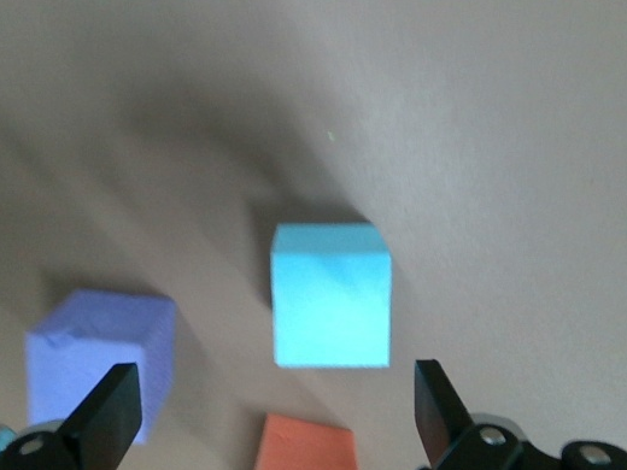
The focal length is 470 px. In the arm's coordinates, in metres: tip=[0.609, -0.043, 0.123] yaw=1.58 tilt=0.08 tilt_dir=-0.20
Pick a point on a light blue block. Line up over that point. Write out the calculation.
Light blue block: pixel (332, 268)
Going straight down, the gripper lands at: (287, 292)
Error right in the picture ≈ 0.022 m
Error up in the picture ≈ 0.013 m
Picture right, in the arm's axes = (cos(yaw), sin(yaw)) = (cos(1.58), sin(1.58)) = (-0.009, 1.000)
Picture up, in the arm's axes = (-sin(yaw), cos(yaw)) = (-1.000, -0.009)
Move = error right * picture right + error up * picture up = 0.022 * (-0.009, 1.000) + 0.013 * (-1.000, -0.009) = (-0.013, 0.022) m
New position = tip + move = (0.609, -0.043) + (-0.013, 0.022) = (0.596, -0.021) m
Distance to move = sqrt((-0.013)^2 + 0.022^2) = 0.026 m
Already lined up (within 0.02 m)? 0.026 >= 0.02, so no
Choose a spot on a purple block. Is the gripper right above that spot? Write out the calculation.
Purple block: pixel (98, 330)
Going straight down, the gripper lands at: (287, 292)
Error right in the picture ≈ -0.104 m
Error up in the picture ≈ -0.028 m
Picture right, in the arm's axes = (cos(yaw), sin(yaw)) = (cos(1.58), sin(1.58)) = (-0.009, 1.000)
Picture up, in the arm's axes = (-sin(yaw), cos(yaw)) = (-1.000, -0.009)
Move = error right * picture right + error up * picture up = -0.104 * (-0.009, 1.000) + (-0.028) * (-1.000, -0.009) = (0.029, -0.104) m
New position = tip + move = (0.609, -0.043) + (0.029, -0.104) = (0.638, -0.147) m
Distance to move = sqrt(0.029^2 + (-0.104)^2) = 0.108 m
Lined up (within 0.02 m)? 0.108 >= 0.02, so no
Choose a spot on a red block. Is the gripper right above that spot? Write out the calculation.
Red block: pixel (299, 453)
Going straight down, the gripper lands at: (287, 292)
Error right in the picture ≈ 0.004 m
Error up in the picture ≈ -0.117 m
Picture right, in the arm's axes = (cos(yaw), sin(yaw)) = (cos(1.58), sin(1.58)) = (-0.009, 1.000)
Picture up, in the arm's axes = (-sin(yaw), cos(yaw)) = (-1.000, -0.009)
Move = error right * picture right + error up * picture up = 0.004 * (-0.009, 1.000) + (-0.117) * (-1.000, -0.009) = (0.117, 0.005) m
New position = tip + move = (0.609, -0.043) + (0.117, 0.005) = (0.726, -0.038) m
Distance to move = sqrt(0.117^2 + 0.005^2) = 0.117 m
Lined up (within 0.02 m)? 0.117 >= 0.02, so no
